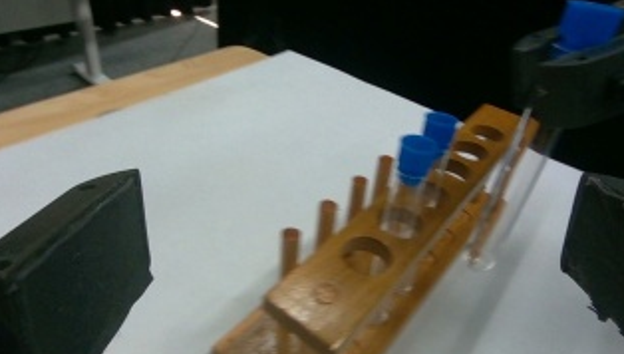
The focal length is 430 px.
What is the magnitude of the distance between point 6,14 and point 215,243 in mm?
1596

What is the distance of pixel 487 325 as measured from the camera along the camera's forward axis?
0.882 ft

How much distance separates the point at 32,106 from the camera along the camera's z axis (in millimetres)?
448

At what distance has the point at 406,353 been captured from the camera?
0.248 m

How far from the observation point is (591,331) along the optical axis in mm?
273

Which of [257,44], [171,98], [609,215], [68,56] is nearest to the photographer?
[609,215]

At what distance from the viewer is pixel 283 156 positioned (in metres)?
0.390

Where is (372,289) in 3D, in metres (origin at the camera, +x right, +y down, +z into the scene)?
(0.024, 0.045, 0.173)

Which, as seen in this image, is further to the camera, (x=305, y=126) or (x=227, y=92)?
(x=227, y=92)

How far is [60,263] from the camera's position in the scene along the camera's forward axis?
0.062 m

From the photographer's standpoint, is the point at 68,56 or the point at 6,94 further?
the point at 68,56

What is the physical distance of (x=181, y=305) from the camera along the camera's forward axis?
256 mm

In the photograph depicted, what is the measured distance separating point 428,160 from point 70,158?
30.2 centimetres

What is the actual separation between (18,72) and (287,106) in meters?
1.762

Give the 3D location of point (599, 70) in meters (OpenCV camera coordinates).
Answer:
(0.087, -0.032, 0.130)

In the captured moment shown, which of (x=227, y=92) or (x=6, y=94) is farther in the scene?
(x=6, y=94)

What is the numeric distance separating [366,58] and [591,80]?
1.113m

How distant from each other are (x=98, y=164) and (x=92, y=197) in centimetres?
31.4

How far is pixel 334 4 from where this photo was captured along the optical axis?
4.002ft

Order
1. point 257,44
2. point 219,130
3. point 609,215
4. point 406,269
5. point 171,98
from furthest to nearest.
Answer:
point 257,44, point 171,98, point 219,130, point 406,269, point 609,215

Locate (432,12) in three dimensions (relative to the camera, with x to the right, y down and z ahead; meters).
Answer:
(0.276, -0.377, 0.983)

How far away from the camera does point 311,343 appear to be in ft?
0.517

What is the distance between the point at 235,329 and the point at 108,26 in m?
2.303
